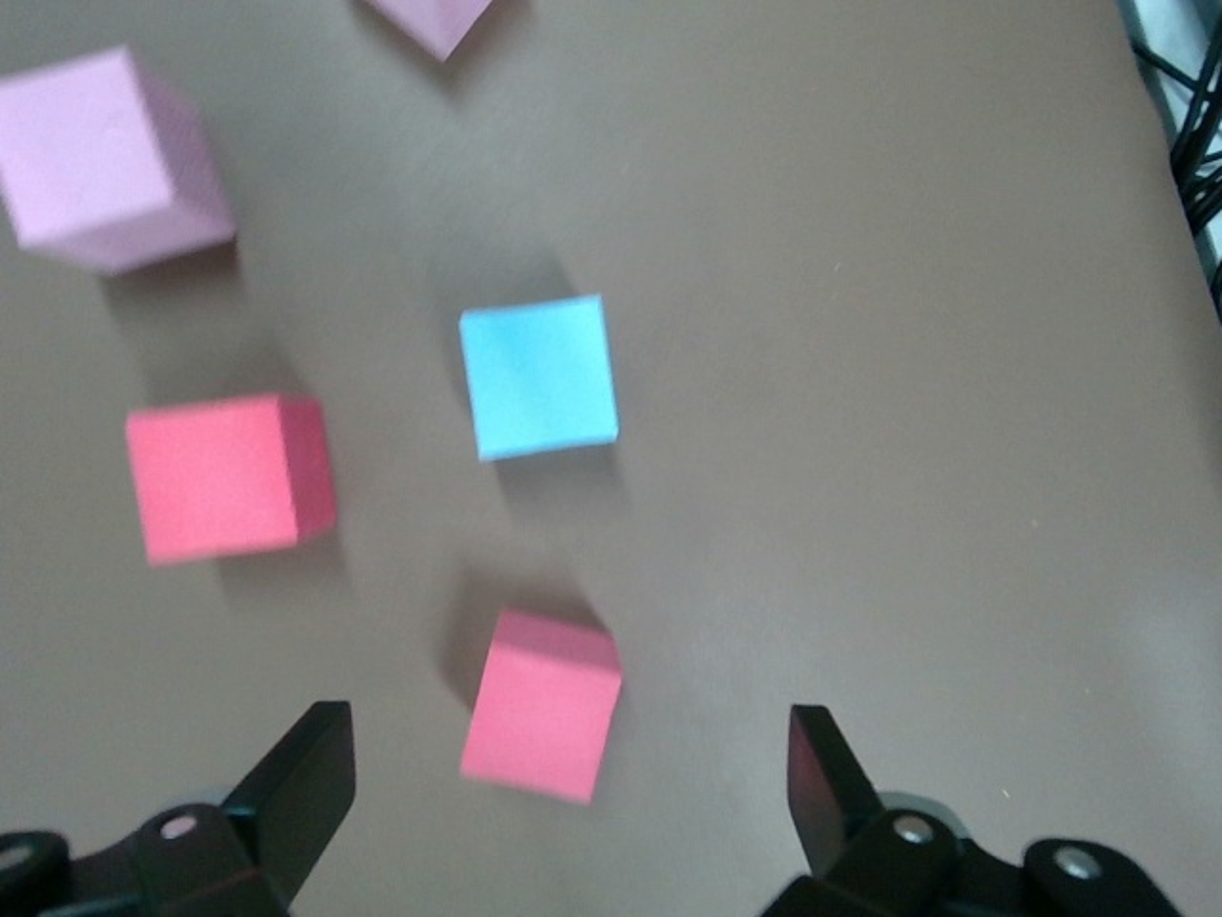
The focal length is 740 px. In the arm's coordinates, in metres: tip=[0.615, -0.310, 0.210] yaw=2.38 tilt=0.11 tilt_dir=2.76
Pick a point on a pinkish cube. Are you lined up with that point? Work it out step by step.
Pinkish cube: pixel (548, 688)
Spot straight below the gripper: (555, 569)
Gap right in the picture ≈ -0.004 m
Gap up in the picture ≈ -0.041 m
Picture right, in the arm's axes = (cos(yaw), sin(yaw)) = (cos(2.38), sin(2.38)) = (-0.724, 0.690)
Picture up, in the arm's axes = (-sin(yaw), cos(yaw)) = (-0.690, -0.724)
Move = gap right × picture right + gap up × picture up = -0.004 × (-0.724, 0.690) + (-0.041) × (-0.690, -0.724) = (0.031, 0.027) m
Goal = tip + move = (0.615, -0.310) + (0.031, 0.027) = (0.646, -0.283) m
Length of the move = √(0.031² + 0.027²) = 0.041 m
Lined up (within 0.02 m)? 0.041 ≥ 0.02, so no
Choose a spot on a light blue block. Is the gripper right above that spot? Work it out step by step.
Light blue block: pixel (541, 383)
Spot straight below the gripper: (555, 569)
Gap right in the picture ≈ -0.005 m
Gap up in the picture ≈ 0.091 m
Picture right, in the arm's axes = (cos(yaw), sin(yaw)) = (cos(2.38), sin(2.38)) = (-0.724, 0.690)
Picture up, in the arm's axes = (-sin(yaw), cos(yaw)) = (-0.690, -0.724)
Move = gap right × picture right + gap up × picture up = -0.005 × (-0.724, 0.690) + 0.091 × (-0.690, -0.724) = (-0.059, -0.069) m
Goal = tip + move = (0.615, -0.310) + (-0.059, -0.069) = (0.556, -0.379) m
Length of the move = √((-0.059)² + (-0.069)²) = 0.091 m
Lined up (within 0.02 m)? 0.091 ≥ 0.02, so no
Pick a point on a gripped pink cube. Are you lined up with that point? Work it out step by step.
Gripped pink cube: pixel (107, 172)
Spot straight below the gripper: (555, 569)
Gap right in the picture ≈ -0.175 m
Gap up in the picture ≈ 0.176 m
Picture right, in the arm's axes = (cos(yaw), sin(yaw)) = (cos(2.38), sin(2.38)) = (-0.724, 0.690)
Picture up, in the arm's axes = (-sin(yaw), cos(yaw)) = (-0.690, -0.724)
Move = gap right × picture right + gap up × picture up = -0.175 × (-0.724, 0.690) + 0.176 × (-0.690, -0.724) = (0.005, -0.248) m
Goal = tip + move = (0.615, -0.310) + (0.005, -0.248) = (0.620, -0.558) m
Length of the move = √(0.005² + (-0.248)²) = 0.248 m
Lined up (within 0.02 m)? 0.248 ≥ 0.02, so no
